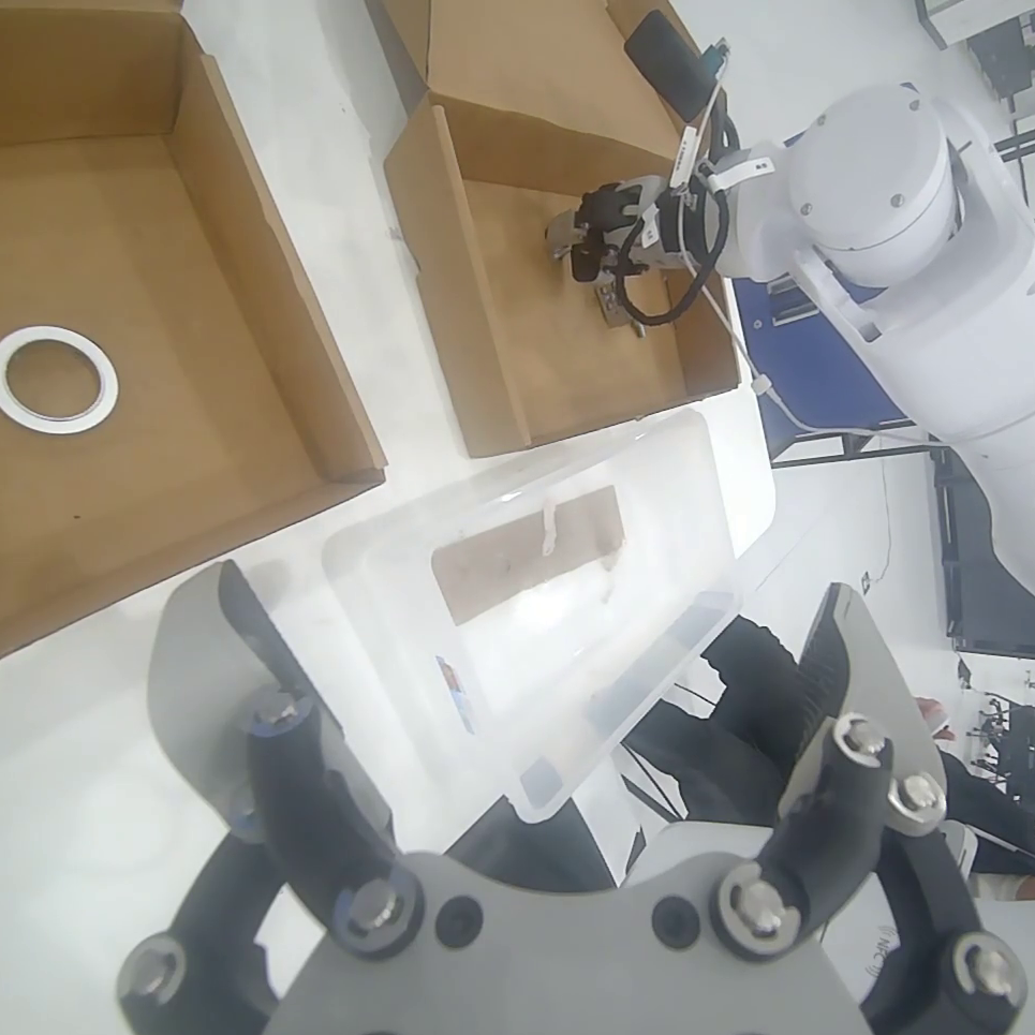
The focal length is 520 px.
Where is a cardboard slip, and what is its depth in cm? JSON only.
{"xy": [511, 547], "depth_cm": 42.5}
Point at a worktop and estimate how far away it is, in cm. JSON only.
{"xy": [50, 751], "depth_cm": 23.2}
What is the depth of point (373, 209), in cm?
33.9
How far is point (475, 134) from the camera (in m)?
0.339
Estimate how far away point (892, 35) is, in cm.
381.4
